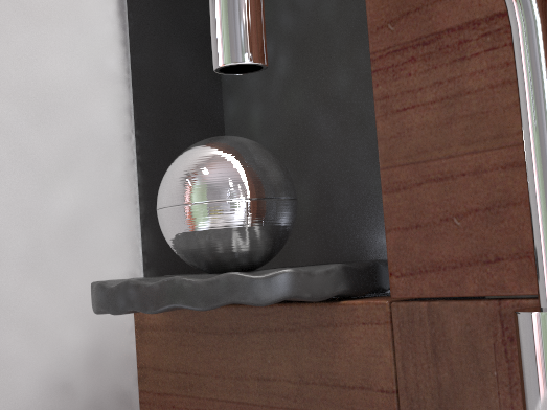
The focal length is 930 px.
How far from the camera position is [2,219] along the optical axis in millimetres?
749

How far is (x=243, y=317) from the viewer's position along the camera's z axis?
69 centimetres

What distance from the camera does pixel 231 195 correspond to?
0.63 meters

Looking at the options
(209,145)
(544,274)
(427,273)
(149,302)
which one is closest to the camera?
(544,274)

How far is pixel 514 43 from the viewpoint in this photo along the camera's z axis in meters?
0.43

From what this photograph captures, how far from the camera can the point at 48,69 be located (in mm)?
786

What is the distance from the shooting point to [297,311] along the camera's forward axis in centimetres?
64

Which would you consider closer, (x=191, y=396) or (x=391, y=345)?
(x=391, y=345)

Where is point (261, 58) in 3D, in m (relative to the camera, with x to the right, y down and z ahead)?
(0.00, -0.05, 0.31)

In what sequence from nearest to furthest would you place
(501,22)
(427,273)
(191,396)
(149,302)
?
1. (501,22)
2. (427,273)
3. (149,302)
4. (191,396)

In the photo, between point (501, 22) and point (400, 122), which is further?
point (400, 122)

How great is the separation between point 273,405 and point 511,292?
0.23 metres

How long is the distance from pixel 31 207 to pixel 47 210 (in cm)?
1

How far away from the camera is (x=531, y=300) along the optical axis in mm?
489

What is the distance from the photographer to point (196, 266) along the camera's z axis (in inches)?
26.3

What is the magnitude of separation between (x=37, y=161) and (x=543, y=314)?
491 millimetres

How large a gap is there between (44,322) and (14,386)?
0.18 feet

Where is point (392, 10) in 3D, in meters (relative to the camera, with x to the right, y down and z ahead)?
(0.07, -0.12, 0.56)

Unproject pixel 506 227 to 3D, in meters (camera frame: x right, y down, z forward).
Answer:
(0.13, 0.01, 0.50)

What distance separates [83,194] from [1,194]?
0.24 feet

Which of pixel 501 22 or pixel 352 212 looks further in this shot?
pixel 352 212

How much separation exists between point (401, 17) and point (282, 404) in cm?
28

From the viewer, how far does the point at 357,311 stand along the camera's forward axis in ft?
1.95
